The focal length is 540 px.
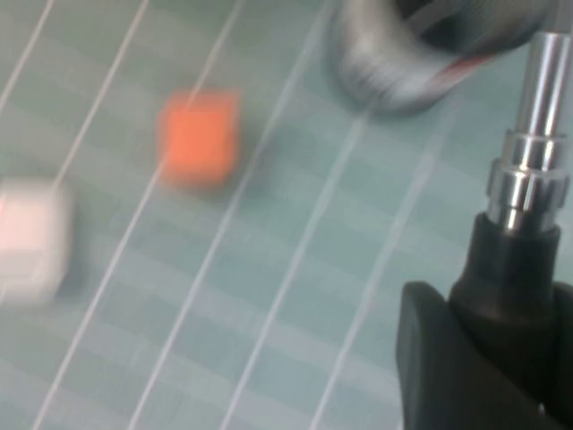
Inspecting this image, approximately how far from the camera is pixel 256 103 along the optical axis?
1.424 ft

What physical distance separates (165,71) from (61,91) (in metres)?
0.080

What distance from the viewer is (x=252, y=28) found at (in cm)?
45.1

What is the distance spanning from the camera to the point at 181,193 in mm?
410

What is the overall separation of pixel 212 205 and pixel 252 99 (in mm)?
94

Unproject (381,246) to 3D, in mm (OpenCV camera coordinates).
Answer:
(78, 19, 408)

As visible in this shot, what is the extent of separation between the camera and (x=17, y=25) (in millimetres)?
418

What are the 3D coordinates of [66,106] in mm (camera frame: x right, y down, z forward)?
(-158, -86, 405)

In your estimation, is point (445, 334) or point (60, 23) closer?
point (445, 334)

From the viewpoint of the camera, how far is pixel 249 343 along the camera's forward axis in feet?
1.212

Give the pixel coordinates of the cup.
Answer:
[422, 54]

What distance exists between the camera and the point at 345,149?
43.3 cm

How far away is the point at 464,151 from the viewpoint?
44.4cm

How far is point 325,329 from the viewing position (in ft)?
1.245

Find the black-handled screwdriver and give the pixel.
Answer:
[528, 134]

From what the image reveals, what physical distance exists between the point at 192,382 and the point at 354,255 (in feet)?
0.483

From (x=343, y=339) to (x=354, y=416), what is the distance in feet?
0.163

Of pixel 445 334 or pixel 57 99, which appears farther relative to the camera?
pixel 57 99
